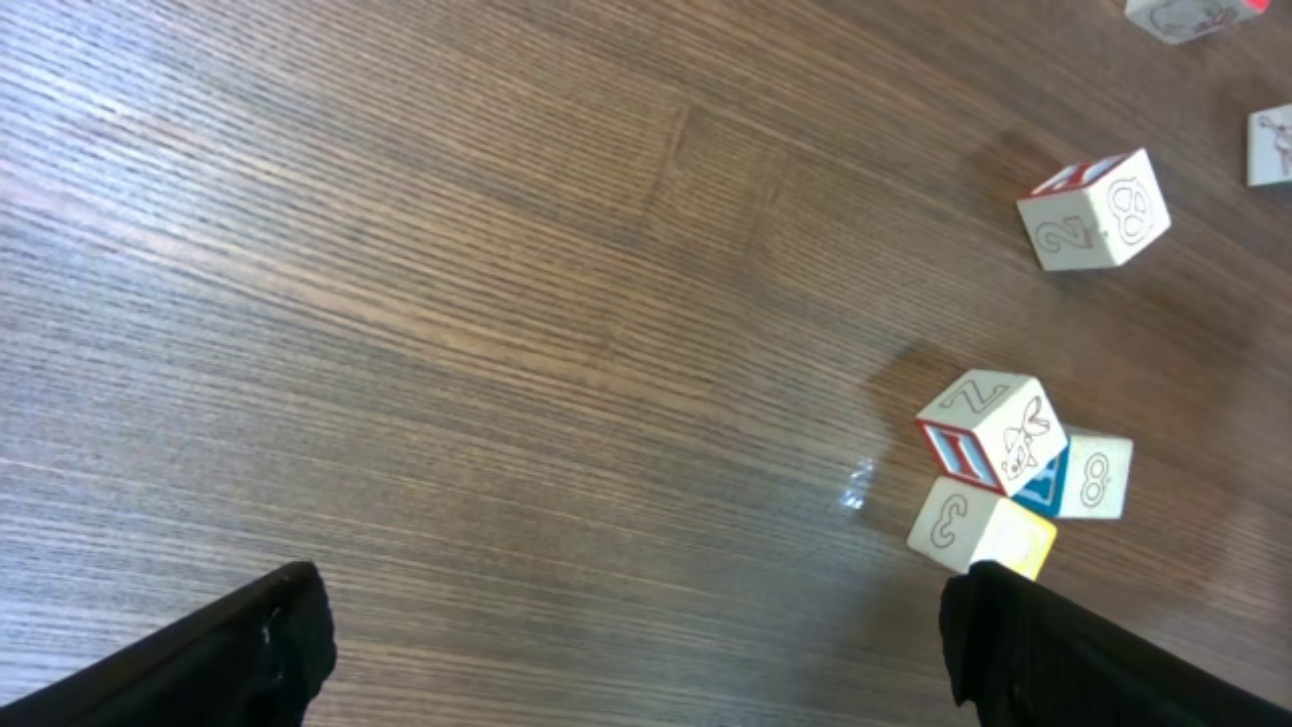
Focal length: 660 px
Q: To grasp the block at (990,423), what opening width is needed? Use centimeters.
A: 4.3 cm
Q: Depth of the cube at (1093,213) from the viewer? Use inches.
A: 8.5 in
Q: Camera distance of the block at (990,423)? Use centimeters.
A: 21.1 cm
